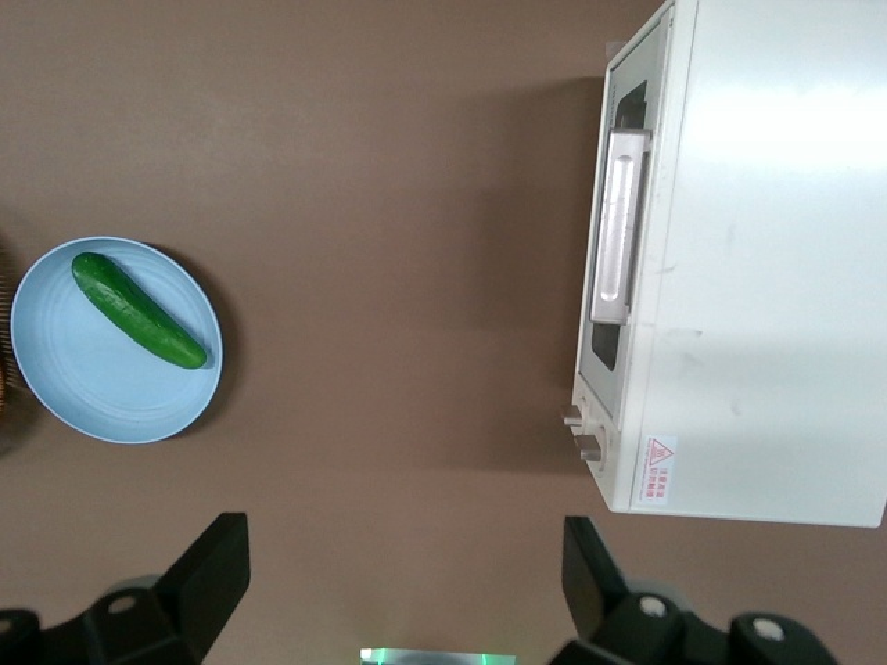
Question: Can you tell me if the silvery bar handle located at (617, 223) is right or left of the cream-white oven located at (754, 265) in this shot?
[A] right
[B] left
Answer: B

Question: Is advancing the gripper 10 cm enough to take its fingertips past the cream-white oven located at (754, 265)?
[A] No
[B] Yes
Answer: A

